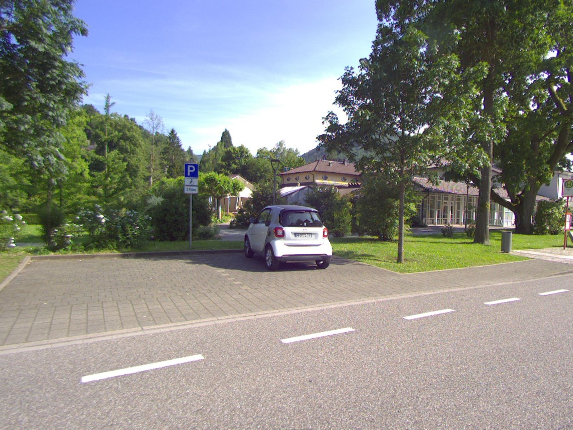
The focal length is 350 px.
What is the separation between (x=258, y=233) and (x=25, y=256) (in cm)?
554

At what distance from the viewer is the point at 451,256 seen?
36.9 feet

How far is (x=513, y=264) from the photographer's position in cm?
1041

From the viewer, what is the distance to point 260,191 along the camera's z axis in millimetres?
28392

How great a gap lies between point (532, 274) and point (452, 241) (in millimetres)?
6382

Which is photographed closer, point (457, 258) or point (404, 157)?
point (457, 258)

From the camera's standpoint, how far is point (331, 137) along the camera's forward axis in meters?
10.3

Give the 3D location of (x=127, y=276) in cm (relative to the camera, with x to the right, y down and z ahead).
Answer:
(-318, 119, 717)

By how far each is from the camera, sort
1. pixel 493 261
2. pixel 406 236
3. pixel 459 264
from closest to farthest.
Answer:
pixel 459 264 → pixel 493 261 → pixel 406 236

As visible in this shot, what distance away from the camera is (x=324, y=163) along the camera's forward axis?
68.5 m

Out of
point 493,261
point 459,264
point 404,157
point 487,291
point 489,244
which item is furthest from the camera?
point 489,244

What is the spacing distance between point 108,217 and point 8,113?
4.89m

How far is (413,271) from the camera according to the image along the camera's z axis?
9.08 meters

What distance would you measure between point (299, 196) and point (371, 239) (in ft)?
58.7

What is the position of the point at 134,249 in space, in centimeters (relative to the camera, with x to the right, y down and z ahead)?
(-428, 94, 1007)

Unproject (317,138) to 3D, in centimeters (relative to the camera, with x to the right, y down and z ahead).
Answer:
(94, -220, 1048)

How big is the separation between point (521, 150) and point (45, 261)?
1057 inches

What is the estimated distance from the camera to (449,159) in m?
11.9

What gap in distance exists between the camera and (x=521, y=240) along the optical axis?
56.2 ft

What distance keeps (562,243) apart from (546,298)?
1303 cm

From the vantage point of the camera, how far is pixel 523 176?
76.1 feet

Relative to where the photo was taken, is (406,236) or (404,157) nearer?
(404,157)
